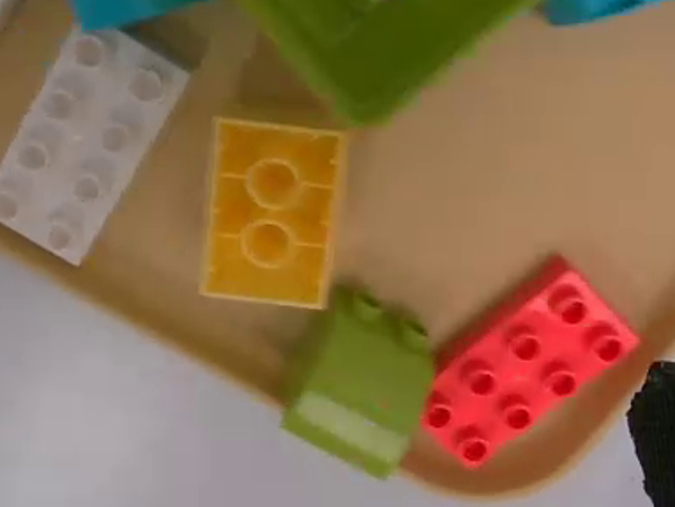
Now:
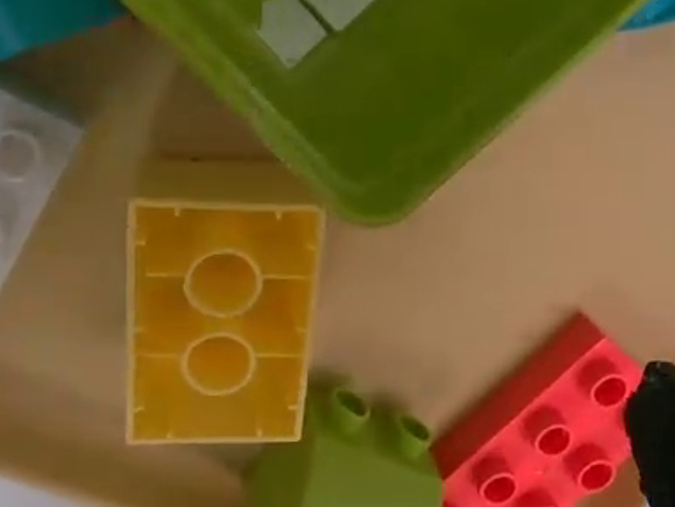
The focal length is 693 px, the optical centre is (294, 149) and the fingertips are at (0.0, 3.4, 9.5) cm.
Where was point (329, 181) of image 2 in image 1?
[344, 104]
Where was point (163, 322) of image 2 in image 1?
[232, 210]
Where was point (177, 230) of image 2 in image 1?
[246, 143]
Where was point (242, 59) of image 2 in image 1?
[296, 28]
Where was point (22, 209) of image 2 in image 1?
[147, 126]
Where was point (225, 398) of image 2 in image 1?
[271, 271]
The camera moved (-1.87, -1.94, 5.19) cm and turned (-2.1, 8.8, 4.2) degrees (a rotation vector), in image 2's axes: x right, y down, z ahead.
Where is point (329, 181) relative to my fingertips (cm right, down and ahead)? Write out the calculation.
In image 1: (344, 104)
Lens distortion: small
With the camera's turn undone = (344, 104) rotated by (2.1, -8.8, -4.2) degrees = (233, 79)
Parallax in y = 79 - 181 = -102 px
Pixels from centre = 79 - 149 = -70 px
Depth = (focal length · move down - pixels from centre · move ahead) / parallax = (693 · (-1.94) - (-70) · 5.19) / (-102) = (-1344.42 - (-363.3)) / (-102) = -981.12 / (-102) = 9.6 cm
Right of the camera = (x - centre x) · depth / focal length = (329 - 294) · 9.6 / 693 = 0.5 cm
Down from the camera = (y - centre y) · depth / focal length = (181 - 149) · 9.6 / 693 = 0.4 cm
From the fingertips = (right, down, depth) - fingertips = (0.5, 0.4, 9.6) - (0.0, 3.4, 9.5) = (0.5, -3.0, 0.1) cm
Would closing now pinch that exact spot? no
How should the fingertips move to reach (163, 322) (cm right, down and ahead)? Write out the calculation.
In image 1: (232, 210)
Lens distortion: small
With the camera's turn undone = (232, 210) rotated by (2.1, -8.8, -4.2) degrees = (127, 194)
Parallax in y = 194 - 322 = -128 px
Pixels from centre = 194 - 149 = 45 px
Depth = (focal length · move down - pixels from centre · move ahead) / parallax = (693 · (-1.94) - 45 · 5.19) / (-128) = (-1344.42 - 233.55) / (-128) = -1577.97 / (-128) = 12.3 cm
Right of the camera = (x - centre x) · depth / focal length = (163 - 294) · 12.3 / 693 = -2.3 cm
Down from the camera = (y - centre y) · depth / focal length = (322 - 149) · 12.3 / 693 = 3.1 cm
From the fingertips = (right, down, depth) - fingertips = (-2.3, 3.1, 12.3) - (0.0, 3.4, 9.5) = (-2.3, -0.3, 2.8) cm
Would closing now pinch that exact spot? no
